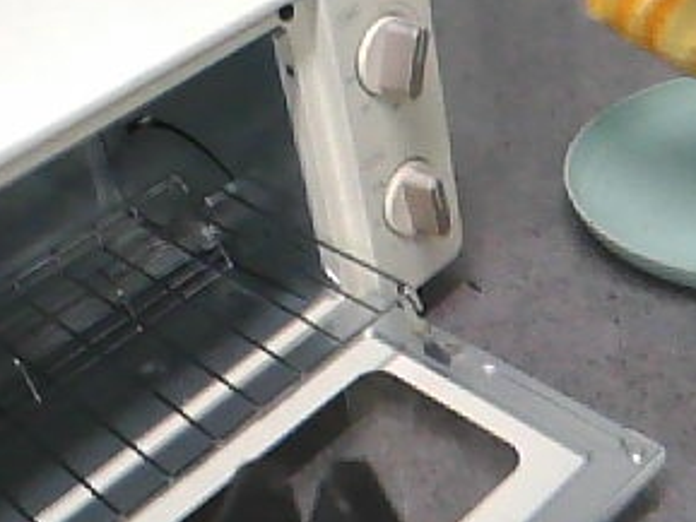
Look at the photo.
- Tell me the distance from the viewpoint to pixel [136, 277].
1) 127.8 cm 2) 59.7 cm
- 2
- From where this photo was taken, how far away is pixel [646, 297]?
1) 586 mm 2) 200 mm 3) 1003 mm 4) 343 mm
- 1
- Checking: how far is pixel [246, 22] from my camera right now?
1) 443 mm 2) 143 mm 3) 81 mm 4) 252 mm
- 1
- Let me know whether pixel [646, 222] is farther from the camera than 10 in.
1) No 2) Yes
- 2
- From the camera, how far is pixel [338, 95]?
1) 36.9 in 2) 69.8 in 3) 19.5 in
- 3
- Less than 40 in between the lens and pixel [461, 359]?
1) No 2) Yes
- 2
